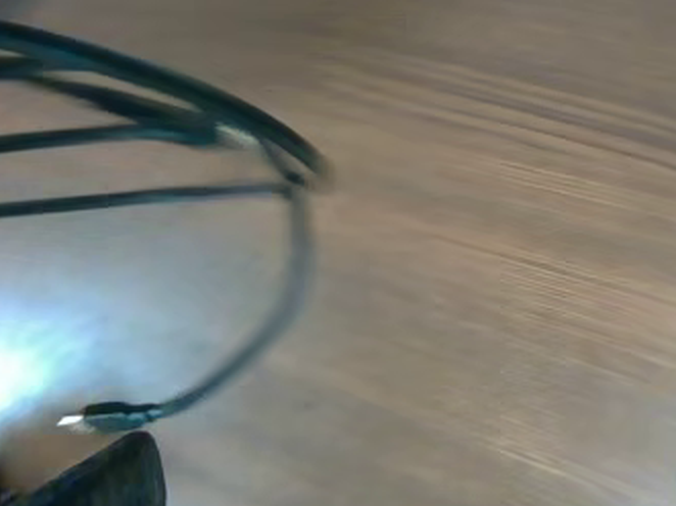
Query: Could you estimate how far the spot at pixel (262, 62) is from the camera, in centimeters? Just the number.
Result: 46.2
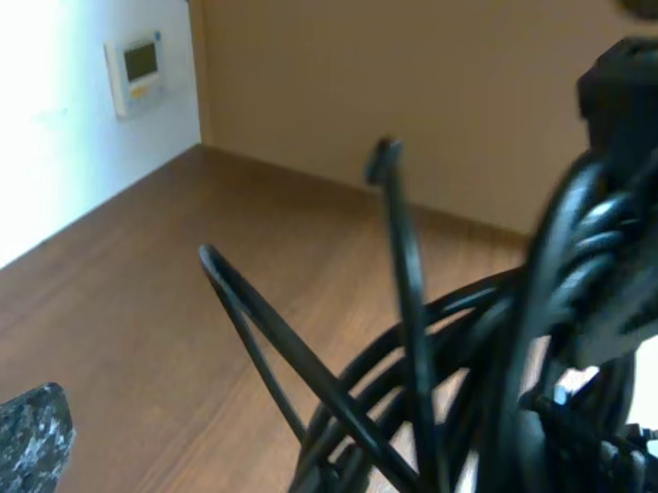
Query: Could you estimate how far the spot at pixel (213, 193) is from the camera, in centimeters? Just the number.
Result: 87.7
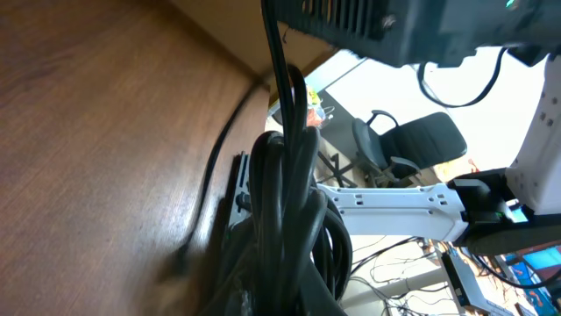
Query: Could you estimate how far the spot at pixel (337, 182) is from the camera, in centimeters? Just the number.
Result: 272.1
